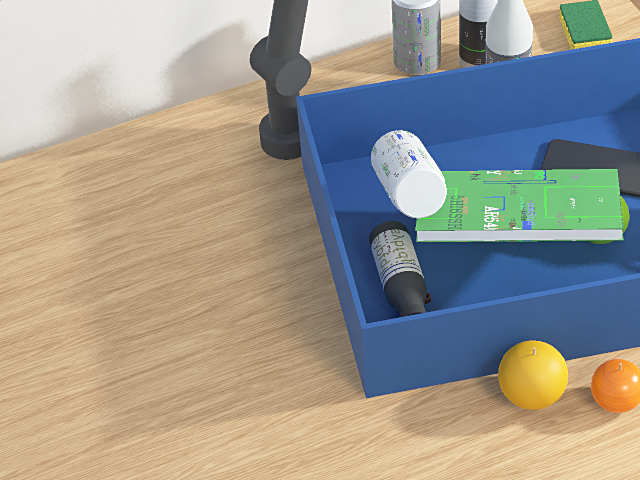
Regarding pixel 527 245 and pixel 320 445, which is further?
pixel 527 245

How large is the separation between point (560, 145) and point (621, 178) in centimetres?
9.7

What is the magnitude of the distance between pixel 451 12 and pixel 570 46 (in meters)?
0.278

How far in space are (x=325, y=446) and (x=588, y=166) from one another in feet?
1.779

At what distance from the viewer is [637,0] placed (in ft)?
11.995

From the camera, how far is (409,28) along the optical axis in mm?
2193

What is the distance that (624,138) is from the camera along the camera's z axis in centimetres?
213.6

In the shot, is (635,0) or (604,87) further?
(635,0)

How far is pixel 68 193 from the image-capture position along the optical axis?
6.990ft

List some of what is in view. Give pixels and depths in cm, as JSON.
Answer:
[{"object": "jar", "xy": [408, 174], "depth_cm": 187.1}, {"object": "bottle", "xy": [398, 268], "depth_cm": 192.9}]

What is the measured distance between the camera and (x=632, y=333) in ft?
6.140

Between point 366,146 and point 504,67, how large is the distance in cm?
20.6

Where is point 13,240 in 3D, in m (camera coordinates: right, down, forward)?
(-0.390, 0.001, 2.076)

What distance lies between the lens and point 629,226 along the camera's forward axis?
6.639 feet

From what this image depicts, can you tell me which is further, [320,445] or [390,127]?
[390,127]

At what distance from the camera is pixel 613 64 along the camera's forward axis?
210.9 cm

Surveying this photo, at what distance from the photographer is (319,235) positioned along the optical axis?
205.0 centimetres

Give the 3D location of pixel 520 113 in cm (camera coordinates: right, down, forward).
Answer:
(26.3, -16.6, 213.8)
